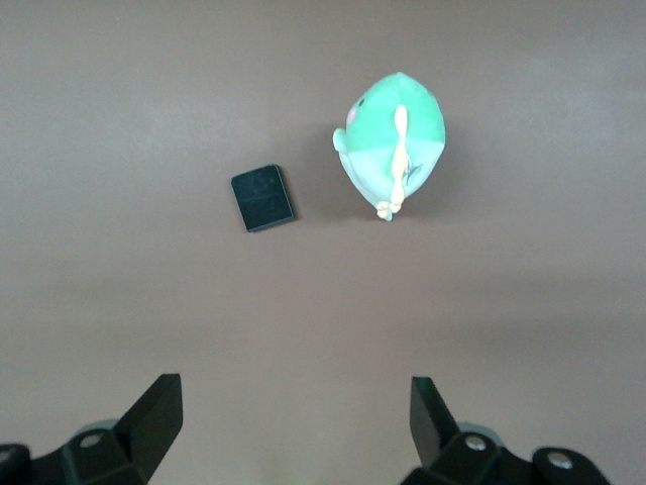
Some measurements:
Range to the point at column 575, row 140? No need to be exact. The point at column 575, row 140 has a depth from the camera of 53 cm.
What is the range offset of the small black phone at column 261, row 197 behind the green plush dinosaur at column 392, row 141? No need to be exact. Along the viewing axis, the small black phone at column 261, row 197 lies beyond the green plush dinosaur at column 392, row 141 by 20 cm.
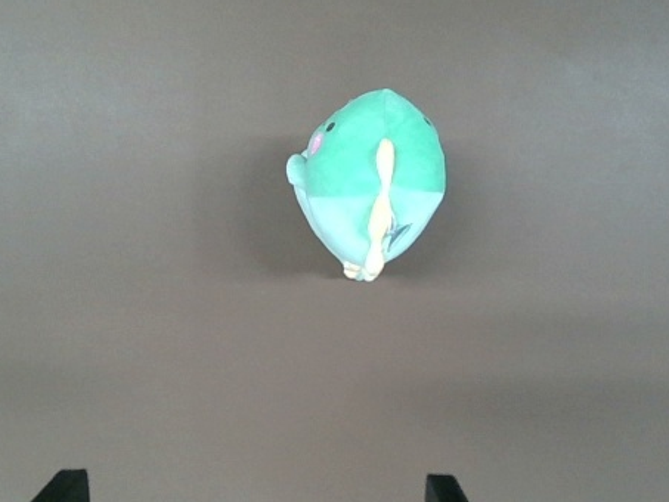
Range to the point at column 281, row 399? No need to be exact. The point at column 281, row 399 has a depth from the camera of 60 cm.
